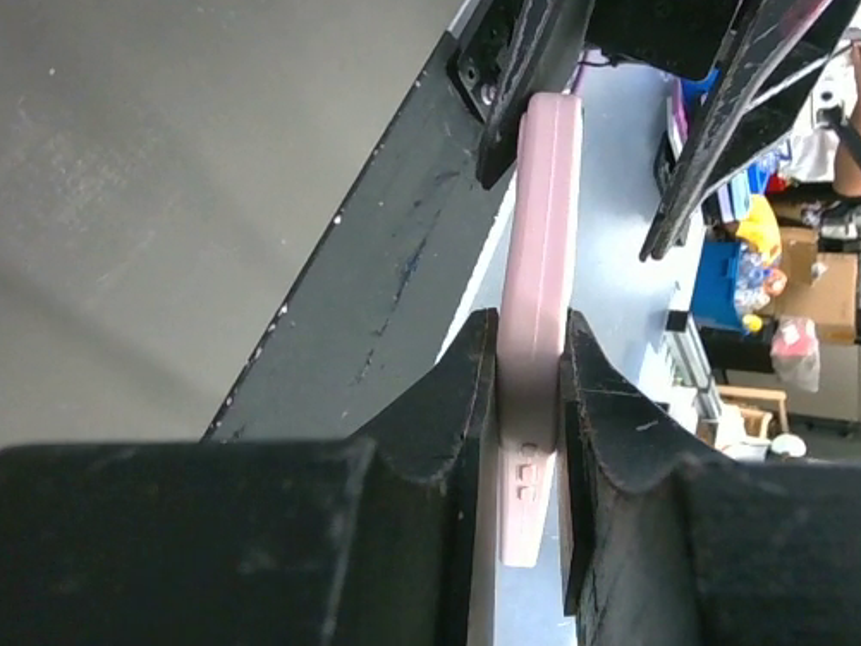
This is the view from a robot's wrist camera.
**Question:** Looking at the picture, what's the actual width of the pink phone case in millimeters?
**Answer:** 11 millimetres

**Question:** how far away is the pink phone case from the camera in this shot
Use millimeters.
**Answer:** 115 millimetres

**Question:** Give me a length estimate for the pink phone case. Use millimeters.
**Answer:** 112 millimetres

